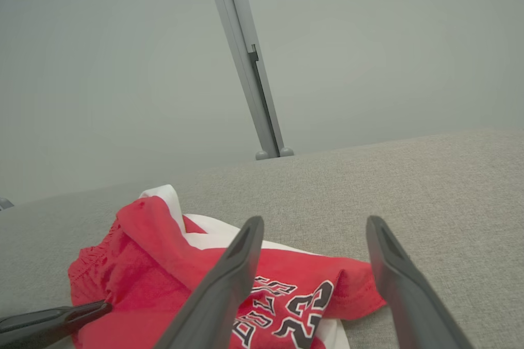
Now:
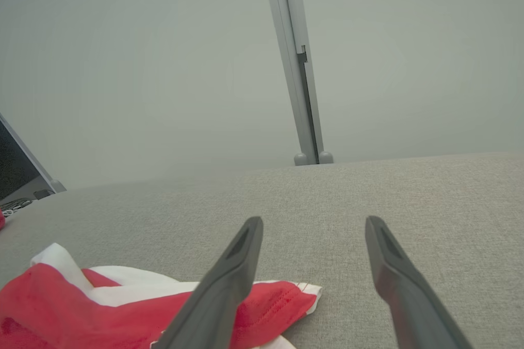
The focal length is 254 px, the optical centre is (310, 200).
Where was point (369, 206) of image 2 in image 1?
[317, 190]
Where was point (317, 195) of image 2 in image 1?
[270, 184]
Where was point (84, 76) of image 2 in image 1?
[26, 84]
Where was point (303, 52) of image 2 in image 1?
[253, 51]
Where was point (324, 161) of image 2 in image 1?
[283, 155]
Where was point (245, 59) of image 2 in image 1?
[196, 59]
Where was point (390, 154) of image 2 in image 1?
[347, 146]
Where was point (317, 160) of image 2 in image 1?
[278, 156]
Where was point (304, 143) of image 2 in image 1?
[264, 141]
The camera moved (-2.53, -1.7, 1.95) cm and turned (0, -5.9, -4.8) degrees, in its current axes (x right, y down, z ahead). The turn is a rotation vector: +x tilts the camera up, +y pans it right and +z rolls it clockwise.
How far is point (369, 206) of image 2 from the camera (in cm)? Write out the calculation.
Same point in image 1: (317, 190)
Lens distortion: small
Corrected for the turn = (317, 190) rotated by (0, 5.9, 4.8) degrees = (344, 192)
Parallax in x = 344 - 369 = -25 px
Pixels from centre = 344 - 310 = 34 px
Depth = (focal length * move right - pixels from centre * move ahead) / parallax = (254 * (-2.53) - 34 * 1.95) / (-25) = (-642.62 - 66.3) / (-25) = -708.92 / (-25) = 28.4 cm
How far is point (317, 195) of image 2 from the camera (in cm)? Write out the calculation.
Same point in image 1: (270, 184)
Lens distortion: small
Corrected for the turn = (270, 184) rotated by (0, 5.9, 4.8) degrees = (298, 182)
Parallax in x = 298 - 317 = -19 px
Pixels from centre = 298 - 310 = -12 px
Depth = (focal length * move right - pixels from centre * move ahead) / parallax = (254 * (-2.53) - (-12) * 1.95) / (-19) = (-642.62 - (-23.4)) / (-19) = -619.22 / (-19) = 32.6 cm
